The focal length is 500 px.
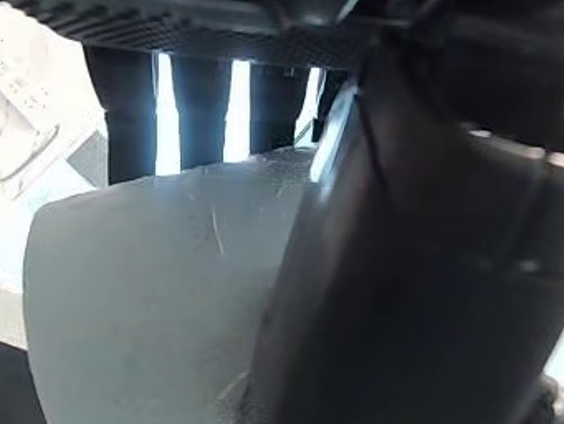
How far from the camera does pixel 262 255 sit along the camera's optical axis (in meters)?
0.093

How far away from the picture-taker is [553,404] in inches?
3.51

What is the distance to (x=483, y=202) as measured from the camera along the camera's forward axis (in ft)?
0.154

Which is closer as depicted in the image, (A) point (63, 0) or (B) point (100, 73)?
(A) point (63, 0)

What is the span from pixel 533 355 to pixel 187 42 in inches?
2.50

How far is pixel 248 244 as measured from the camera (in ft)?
0.307

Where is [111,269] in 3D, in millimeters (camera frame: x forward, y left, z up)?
(94, 31, -10)

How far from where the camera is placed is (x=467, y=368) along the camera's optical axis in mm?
55

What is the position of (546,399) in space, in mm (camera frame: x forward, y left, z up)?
(87, -45, -32)

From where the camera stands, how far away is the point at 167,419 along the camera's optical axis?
0.305ft

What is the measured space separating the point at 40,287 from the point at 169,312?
0.026 m

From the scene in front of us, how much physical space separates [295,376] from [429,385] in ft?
0.055

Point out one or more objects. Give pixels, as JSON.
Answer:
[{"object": "cup", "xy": [154, 318]}]

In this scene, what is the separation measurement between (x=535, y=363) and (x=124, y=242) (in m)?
0.071

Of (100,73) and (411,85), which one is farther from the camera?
(100,73)

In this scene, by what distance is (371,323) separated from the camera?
5.6 cm

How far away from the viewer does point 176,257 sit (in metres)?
0.093
